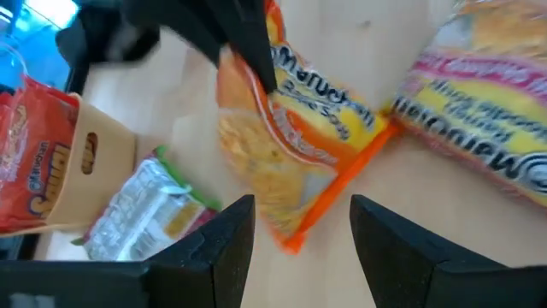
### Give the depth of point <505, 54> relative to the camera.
I'd estimate 16.2 cm.

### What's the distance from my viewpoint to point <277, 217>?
Close to 16.7 cm.

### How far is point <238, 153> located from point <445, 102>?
I get 13.0 cm.

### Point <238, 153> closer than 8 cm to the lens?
No.

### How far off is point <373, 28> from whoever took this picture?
I'd say 24.7 cm.

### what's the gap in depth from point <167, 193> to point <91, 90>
That's about 20.2 cm.

